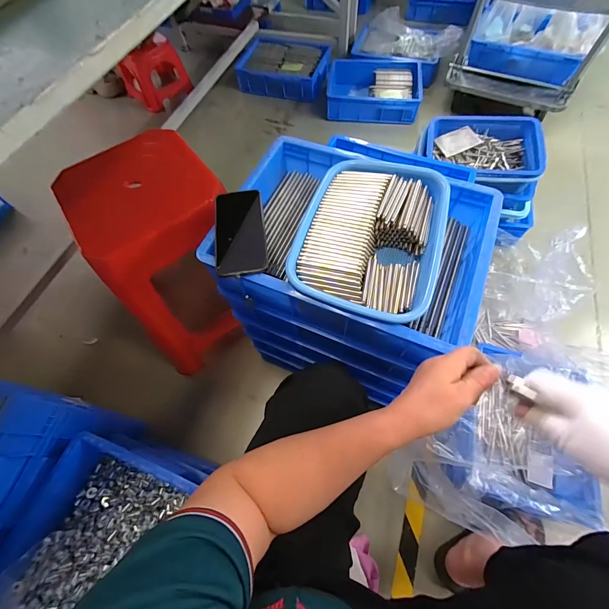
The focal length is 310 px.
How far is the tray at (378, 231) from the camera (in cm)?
49.9
